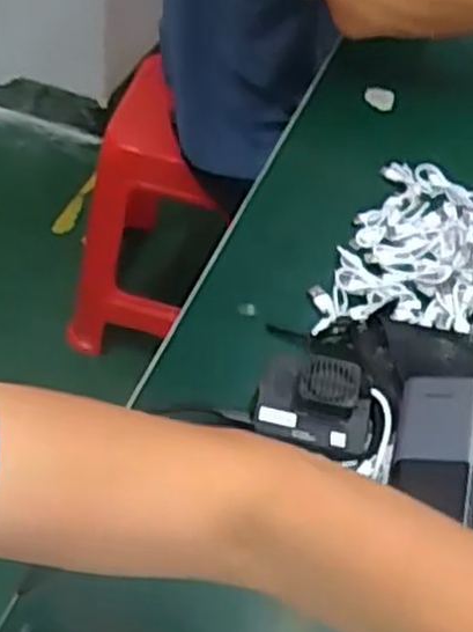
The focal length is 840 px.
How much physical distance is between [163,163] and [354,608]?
93.4 centimetres

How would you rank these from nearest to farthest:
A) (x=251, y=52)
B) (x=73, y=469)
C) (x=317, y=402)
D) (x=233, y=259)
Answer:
(x=73, y=469), (x=317, y=402), (x=233, y=259), (x=251, y=52)

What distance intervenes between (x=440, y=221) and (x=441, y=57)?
236 millimetres

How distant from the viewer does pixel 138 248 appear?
1.543 metres

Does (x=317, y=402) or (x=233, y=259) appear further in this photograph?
(x=233, y=259)

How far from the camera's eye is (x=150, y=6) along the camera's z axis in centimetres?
165.6

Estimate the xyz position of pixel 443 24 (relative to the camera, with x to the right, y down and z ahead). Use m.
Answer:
(0.193, -0.272, 0.845)

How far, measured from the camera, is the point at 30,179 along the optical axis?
1714 millimetres

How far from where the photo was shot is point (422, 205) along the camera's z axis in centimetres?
77.8

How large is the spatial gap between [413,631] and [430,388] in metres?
0.251

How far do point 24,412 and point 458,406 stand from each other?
1.083ft

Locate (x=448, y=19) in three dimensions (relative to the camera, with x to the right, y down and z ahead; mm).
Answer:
(197, -276, 843)

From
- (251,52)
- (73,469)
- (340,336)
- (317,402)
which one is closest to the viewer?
(73,469)

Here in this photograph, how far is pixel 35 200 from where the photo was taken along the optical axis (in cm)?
167.9

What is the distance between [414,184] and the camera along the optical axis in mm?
791

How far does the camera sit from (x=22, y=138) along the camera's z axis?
177.9cm

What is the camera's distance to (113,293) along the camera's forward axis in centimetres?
141.1

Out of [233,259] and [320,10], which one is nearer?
[233,259]

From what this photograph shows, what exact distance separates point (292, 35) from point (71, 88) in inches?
37.47

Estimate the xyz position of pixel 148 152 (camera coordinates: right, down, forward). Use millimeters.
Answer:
(-128, -233, 1234)

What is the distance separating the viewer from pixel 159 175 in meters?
1.229

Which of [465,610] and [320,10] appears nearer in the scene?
[465,610]

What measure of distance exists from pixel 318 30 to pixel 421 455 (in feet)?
1.972
